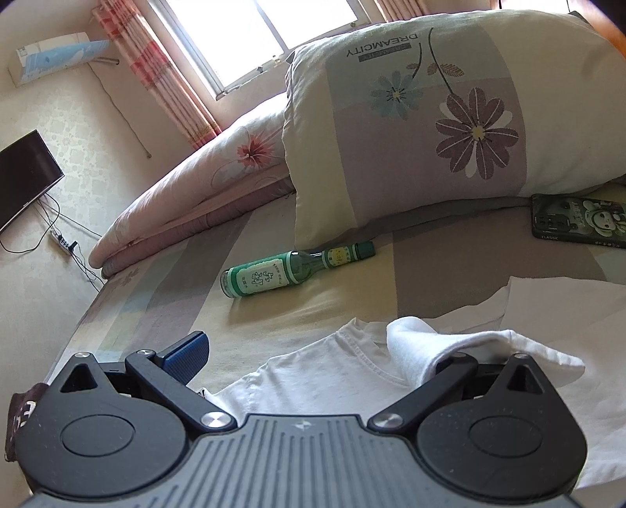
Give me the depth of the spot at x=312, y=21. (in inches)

64.9 in

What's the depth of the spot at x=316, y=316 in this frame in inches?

14.1 in

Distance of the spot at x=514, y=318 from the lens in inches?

8.4 in

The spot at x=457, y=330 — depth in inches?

9.4 in

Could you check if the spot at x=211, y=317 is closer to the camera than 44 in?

Yes

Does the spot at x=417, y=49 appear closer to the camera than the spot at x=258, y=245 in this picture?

Yes

